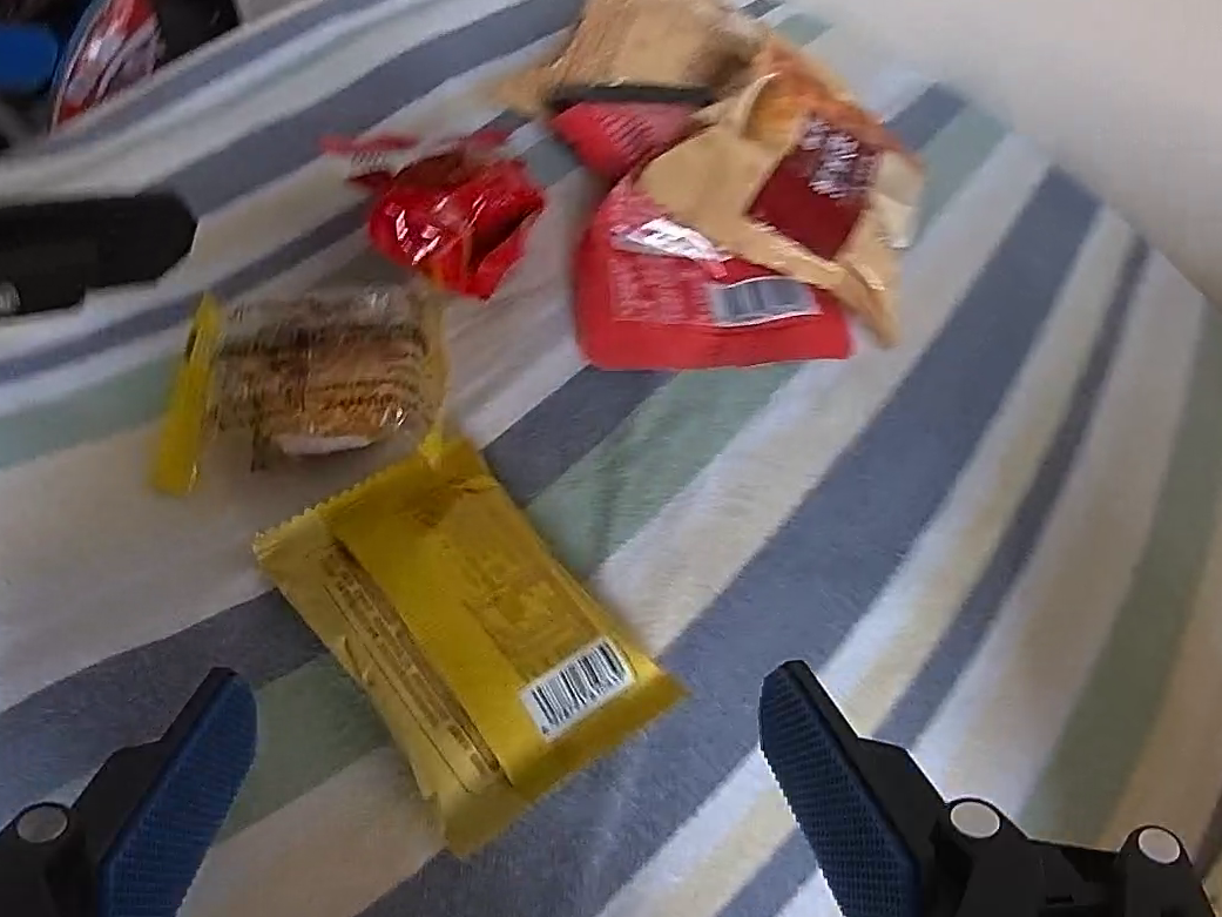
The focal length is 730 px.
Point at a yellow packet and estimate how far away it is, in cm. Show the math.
Location: (467, 631)
Endpoints: (368, 476), (568, 775)
Size in the image = sqrt((568 - 368)**2 + (775 - 476)**2) = 360 px
Real size ~ 8.2 cm
Distance = focal length * real size / size in the image = 730 * 8.2 / 360 = 16.6 cm
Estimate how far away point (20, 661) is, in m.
0.130
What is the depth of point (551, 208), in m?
0.228
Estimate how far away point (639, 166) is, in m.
0.203
